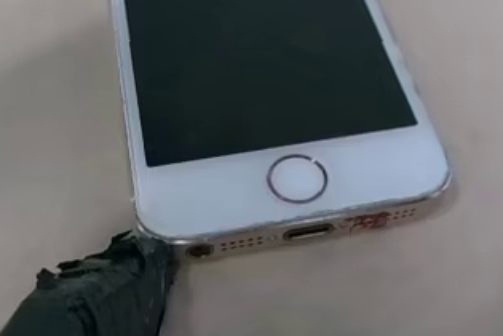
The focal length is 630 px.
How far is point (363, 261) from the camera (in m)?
0.110
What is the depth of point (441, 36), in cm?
14.0
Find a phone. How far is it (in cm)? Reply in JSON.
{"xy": [278, 124], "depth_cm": 11.2}
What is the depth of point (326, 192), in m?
0.105
